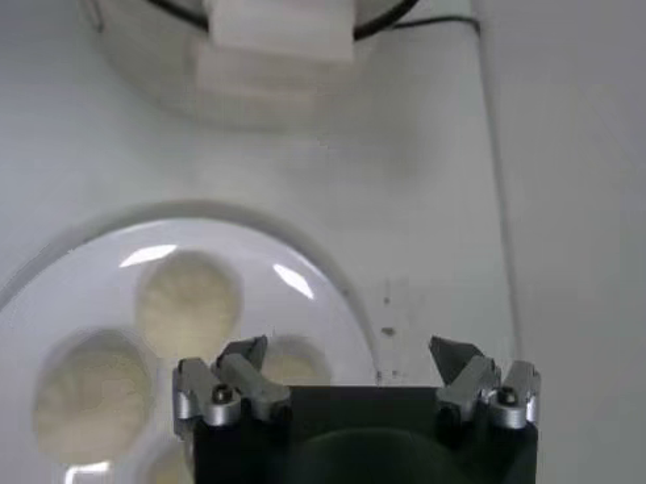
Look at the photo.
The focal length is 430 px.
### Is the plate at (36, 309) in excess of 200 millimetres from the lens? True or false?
true

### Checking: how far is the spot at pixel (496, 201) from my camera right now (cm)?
44.7

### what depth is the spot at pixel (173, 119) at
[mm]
382

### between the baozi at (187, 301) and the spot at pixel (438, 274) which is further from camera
spot at pixel (438, 274)

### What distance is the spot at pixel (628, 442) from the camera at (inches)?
14.7

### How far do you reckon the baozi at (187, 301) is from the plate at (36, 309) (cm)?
10.8

